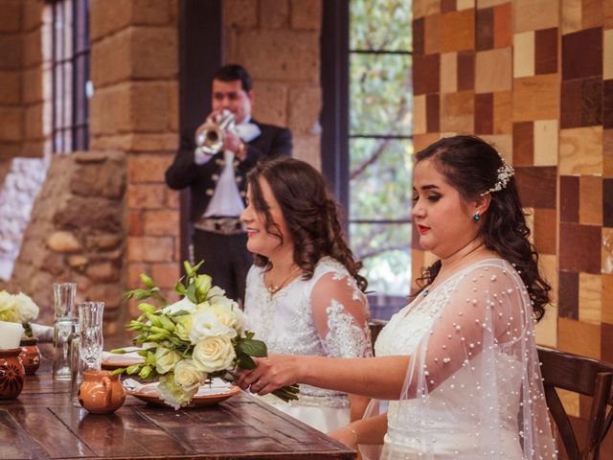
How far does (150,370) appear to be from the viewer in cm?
334

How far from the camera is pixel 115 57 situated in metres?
9.12

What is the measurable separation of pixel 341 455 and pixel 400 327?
2.50 ft

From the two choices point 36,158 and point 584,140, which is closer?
point 584,140

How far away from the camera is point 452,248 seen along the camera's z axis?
3733 millimetres

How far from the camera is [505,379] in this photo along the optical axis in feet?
11.9

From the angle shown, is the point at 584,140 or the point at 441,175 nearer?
the point at 441,175

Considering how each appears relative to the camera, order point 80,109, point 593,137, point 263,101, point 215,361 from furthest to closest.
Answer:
point 80,109 → point 263,101 → point 593,137 → point 215,361

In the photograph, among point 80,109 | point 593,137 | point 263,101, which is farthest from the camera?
point 80,109

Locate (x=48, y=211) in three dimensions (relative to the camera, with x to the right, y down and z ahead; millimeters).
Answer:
(-1420, -103, 9190)

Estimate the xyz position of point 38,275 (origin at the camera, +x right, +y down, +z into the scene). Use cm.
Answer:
(-146, 25, 914)

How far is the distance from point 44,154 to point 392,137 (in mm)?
3826

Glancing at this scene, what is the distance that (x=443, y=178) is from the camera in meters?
3.67

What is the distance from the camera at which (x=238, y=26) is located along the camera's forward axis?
8628mm

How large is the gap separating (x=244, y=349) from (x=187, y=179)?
4.59 m

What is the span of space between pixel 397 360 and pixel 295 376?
0.24 metres

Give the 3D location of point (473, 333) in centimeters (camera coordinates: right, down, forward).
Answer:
(36, 22, 355)

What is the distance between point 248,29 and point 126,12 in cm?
67

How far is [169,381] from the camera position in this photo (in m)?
3.34

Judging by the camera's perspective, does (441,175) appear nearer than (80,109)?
Yes

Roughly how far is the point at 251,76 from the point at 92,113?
1.56 meters

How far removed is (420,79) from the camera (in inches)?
223

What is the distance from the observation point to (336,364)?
11.6ft
